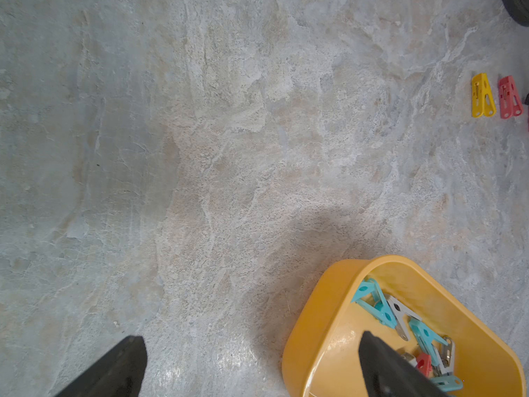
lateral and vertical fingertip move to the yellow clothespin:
Right by 310 mm; up by 75 mm
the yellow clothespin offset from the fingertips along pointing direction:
288 mm
